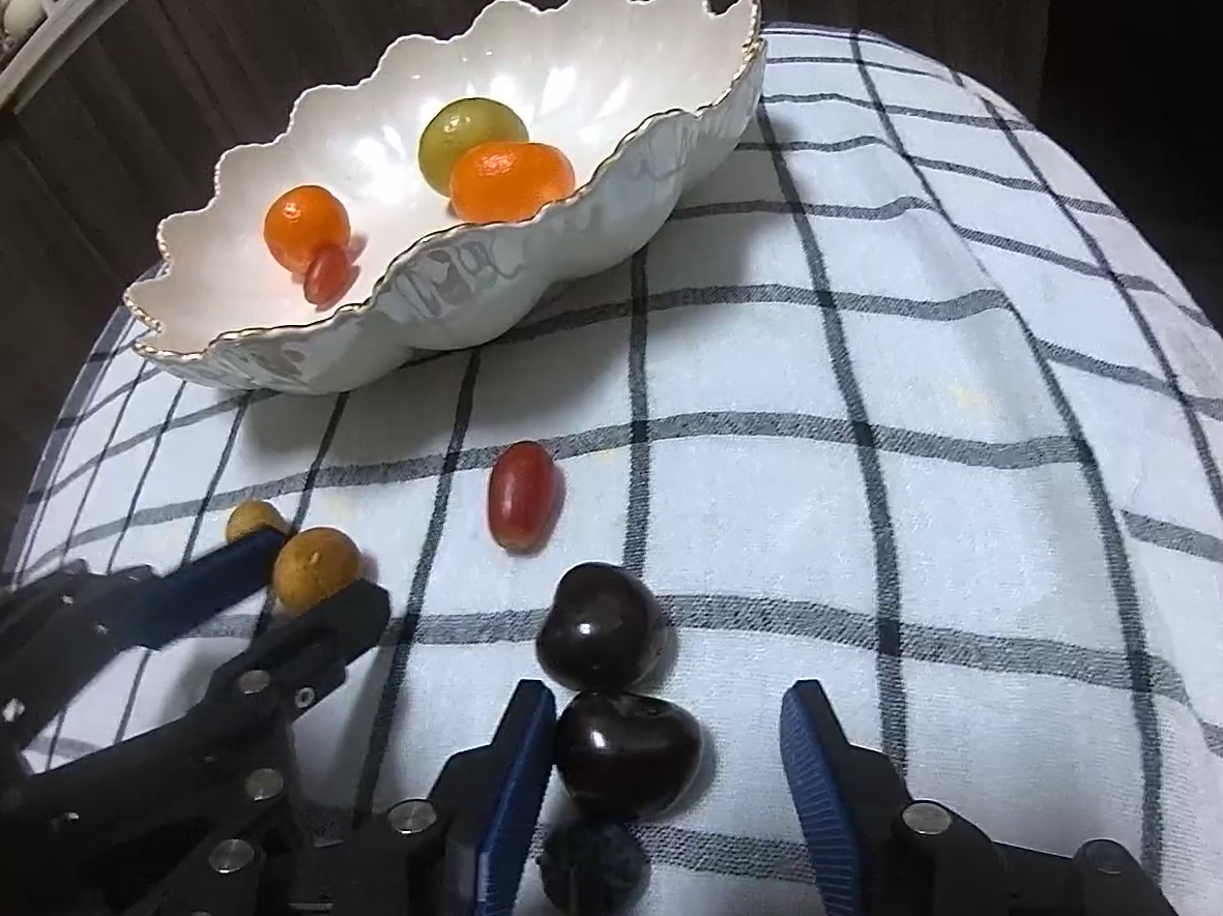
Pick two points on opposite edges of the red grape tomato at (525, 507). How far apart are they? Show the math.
Physical size ≈ 3.0 cm
Edge pixels: (525, 440), (525, 555)
Size in pixels = 555 − 440 = 115 px
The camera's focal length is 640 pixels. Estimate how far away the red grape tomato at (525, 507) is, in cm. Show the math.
Depth = focal length × physical size / size in pixels = 640 × 3.0 / 115 = 16.7 cm
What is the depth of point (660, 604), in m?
0.148
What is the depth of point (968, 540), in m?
0.137
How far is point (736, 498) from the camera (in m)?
0.158
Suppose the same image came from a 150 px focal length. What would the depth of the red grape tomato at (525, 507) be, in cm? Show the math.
Depth = focal length × physical size / size in pixels = 150 × 3.0 / 115 = 3.9 cm
